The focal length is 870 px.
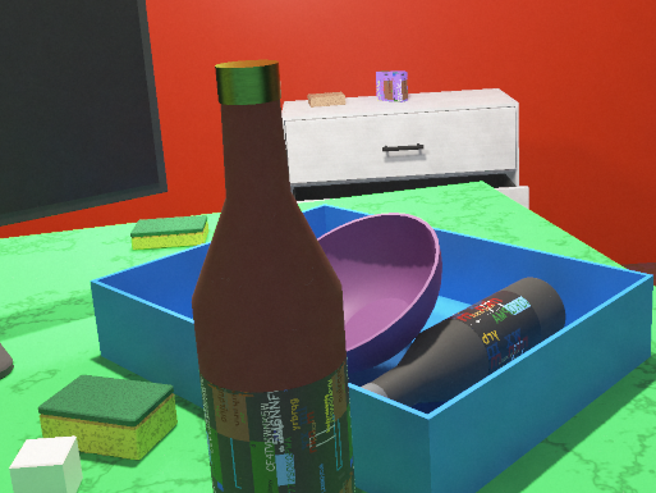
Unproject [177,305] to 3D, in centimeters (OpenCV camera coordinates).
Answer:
(-15.0, 5.8, 87.7)

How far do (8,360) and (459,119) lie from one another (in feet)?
4.899

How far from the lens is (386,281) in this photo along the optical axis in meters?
0.785

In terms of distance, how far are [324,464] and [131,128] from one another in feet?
1.772

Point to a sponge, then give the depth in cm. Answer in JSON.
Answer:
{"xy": [169, 232], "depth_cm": 112.0}

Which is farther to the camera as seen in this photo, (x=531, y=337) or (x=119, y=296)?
(x=119, y=296)

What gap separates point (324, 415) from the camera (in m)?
0.433

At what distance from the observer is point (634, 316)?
712mm

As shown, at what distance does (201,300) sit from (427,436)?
18.8cm

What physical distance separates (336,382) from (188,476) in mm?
236

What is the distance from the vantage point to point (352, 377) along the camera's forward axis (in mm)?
746

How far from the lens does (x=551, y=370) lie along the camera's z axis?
62.8 cm

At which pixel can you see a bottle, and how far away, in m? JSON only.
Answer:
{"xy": [473, 343], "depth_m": 0.676}

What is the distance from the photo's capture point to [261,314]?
0.408 meters

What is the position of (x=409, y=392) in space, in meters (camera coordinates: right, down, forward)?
(0.060, 0.107, 0.643)

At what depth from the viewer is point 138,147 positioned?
0.897m

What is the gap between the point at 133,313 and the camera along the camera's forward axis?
76.3 centimetres
